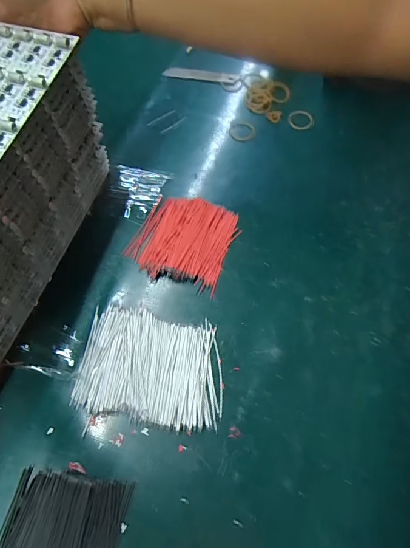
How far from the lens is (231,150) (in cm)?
44.4

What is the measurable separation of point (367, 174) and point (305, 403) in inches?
10.62

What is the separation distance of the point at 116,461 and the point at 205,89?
17.29 inches

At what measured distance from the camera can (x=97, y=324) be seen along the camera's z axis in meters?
0.346

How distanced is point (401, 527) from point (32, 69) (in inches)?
17.15

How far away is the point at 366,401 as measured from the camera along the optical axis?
0.314m

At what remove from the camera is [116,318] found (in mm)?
345

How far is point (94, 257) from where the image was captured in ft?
1.251

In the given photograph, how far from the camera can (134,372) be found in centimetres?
32.0

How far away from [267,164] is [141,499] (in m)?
0.350

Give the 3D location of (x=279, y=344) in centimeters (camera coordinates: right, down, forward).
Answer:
(6.6, 6.3, 33.8)

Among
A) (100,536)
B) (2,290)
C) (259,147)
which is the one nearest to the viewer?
(100,536)

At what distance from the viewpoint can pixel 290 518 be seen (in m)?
0.279

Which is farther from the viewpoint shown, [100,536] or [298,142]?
[298,142]

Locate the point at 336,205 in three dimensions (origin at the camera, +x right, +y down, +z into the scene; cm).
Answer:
(14.1, -7.4, 40.9)

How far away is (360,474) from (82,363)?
23.9 cm

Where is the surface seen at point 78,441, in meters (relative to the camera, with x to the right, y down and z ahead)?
(-0.100, 0.133, 0.302)

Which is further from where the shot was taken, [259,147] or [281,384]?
[259,147]

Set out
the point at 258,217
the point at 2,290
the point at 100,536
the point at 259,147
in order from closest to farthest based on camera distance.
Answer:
1. the point at 100,536
2. the point at 2,290
3. the point at 258,217
4. the point at 259,147

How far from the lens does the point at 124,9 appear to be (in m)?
0.297

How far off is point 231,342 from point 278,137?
261 millimetres

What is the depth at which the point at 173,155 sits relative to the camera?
439 millimetres

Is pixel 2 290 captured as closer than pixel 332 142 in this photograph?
Yes
